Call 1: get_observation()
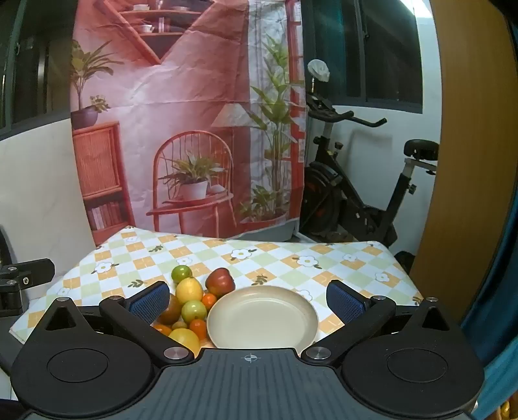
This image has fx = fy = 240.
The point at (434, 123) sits 37.8 in from the camera.
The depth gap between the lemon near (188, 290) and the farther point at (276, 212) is 40.4 in.
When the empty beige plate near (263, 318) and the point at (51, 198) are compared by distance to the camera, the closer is the empty beige plate near (263, 318).
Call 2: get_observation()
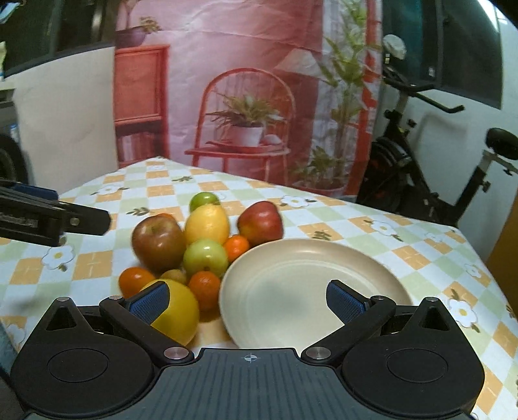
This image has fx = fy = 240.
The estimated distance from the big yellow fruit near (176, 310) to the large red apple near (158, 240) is 3.5 in.
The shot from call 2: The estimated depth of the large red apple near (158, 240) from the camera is 9.1 in.
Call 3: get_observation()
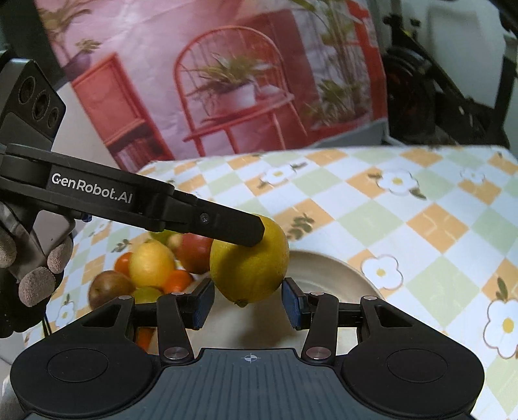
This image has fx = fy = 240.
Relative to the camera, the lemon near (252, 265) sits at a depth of 5.0 in.
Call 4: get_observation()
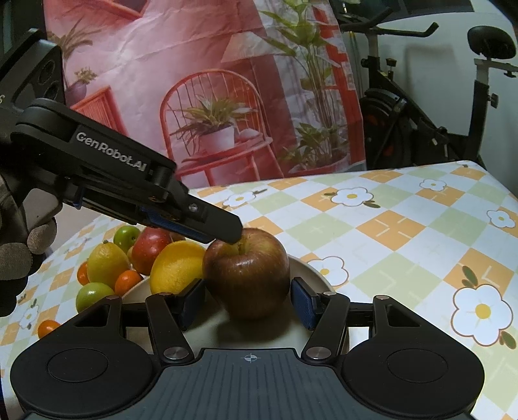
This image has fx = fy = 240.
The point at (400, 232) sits 8.0 in from the camera.
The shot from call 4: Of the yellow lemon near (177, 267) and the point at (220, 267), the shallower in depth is the point at (220, 267).
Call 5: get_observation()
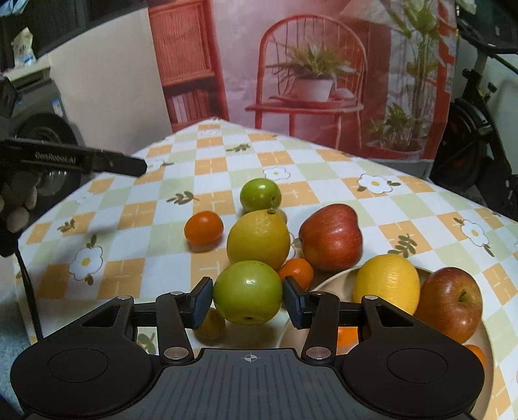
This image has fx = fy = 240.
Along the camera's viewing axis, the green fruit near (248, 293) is 4.9 in out.
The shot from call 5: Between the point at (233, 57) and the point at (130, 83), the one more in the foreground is the point at (233, 57).
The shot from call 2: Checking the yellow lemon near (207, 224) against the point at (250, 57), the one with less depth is the yellow lemon near (207, 224).
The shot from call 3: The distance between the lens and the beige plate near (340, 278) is 7.1 in.
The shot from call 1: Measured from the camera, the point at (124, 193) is 37.5 in away.
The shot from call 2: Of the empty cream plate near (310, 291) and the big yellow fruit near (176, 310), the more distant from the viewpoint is the empty cream plate.
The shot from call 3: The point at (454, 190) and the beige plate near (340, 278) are 7.9 in apart.
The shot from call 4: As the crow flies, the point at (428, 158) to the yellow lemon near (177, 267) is 44.7 in.
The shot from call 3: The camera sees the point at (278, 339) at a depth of 7.0 in.
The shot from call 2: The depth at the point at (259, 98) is 34.5 in.
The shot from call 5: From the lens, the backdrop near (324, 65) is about 26.5 in away.
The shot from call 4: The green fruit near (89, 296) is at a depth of 7.5 in.
